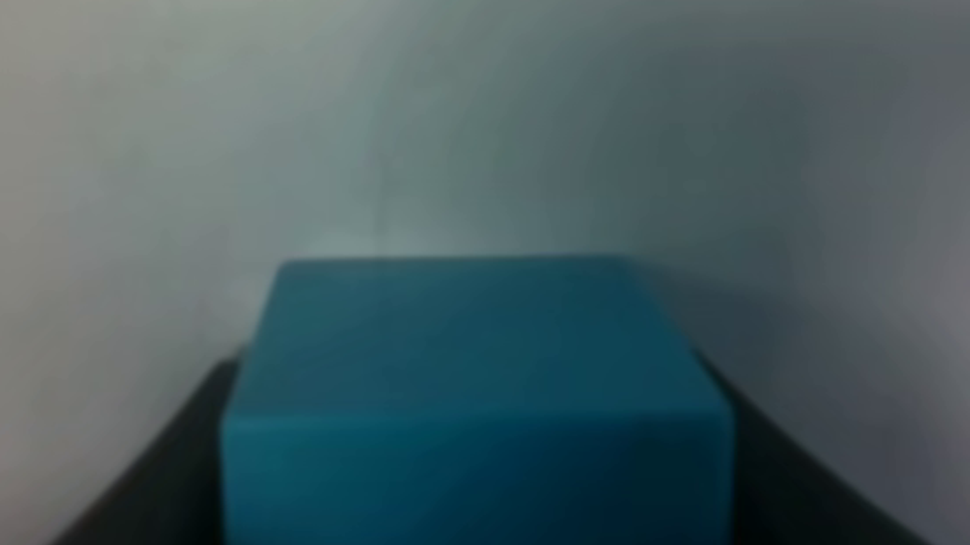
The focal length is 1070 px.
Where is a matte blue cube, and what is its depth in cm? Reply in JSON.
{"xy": [432, 410], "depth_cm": 9.3}
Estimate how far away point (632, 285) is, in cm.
11.6
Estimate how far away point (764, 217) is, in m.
0.122
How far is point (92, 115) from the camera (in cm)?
11.8
